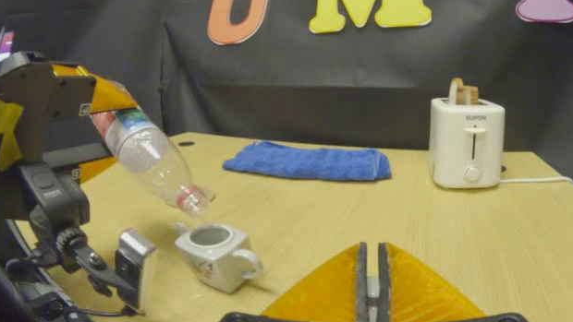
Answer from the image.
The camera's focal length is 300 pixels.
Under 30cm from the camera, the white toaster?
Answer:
No
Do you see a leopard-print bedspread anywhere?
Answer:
No
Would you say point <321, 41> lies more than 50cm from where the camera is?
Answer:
Yes
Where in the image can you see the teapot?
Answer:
<216, 254>
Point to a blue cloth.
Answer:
<308, 162>
